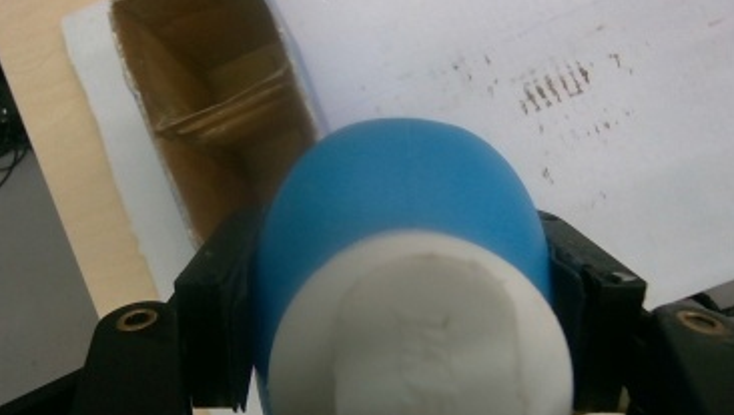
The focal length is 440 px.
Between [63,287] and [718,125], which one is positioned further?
[63,287]

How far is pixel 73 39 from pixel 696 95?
64.3 cm

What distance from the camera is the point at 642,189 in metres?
0.436

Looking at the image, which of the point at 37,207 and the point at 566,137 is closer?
the point at 566,137

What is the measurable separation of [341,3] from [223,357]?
0.433 meters

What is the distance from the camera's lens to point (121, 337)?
0.063 m

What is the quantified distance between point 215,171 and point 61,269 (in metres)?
1.063

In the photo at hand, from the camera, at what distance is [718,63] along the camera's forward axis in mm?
433

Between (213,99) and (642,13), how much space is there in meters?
0.429

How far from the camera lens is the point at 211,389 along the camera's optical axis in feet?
0.247

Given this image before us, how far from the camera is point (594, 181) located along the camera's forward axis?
1.432 ft

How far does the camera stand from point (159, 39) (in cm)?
33.7

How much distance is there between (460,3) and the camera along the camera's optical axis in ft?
1.428

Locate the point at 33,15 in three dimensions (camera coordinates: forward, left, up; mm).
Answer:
(462, 372, 215)

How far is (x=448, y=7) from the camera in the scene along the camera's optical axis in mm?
436

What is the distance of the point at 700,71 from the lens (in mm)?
433

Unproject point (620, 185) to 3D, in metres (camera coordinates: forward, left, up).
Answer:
(0.436, -0.247, 0.022)

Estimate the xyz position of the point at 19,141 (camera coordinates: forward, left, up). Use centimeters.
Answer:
(109.5, 91.9, 17.5)

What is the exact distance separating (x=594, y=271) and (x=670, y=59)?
46.1 cm

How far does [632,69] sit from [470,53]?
15.8cm
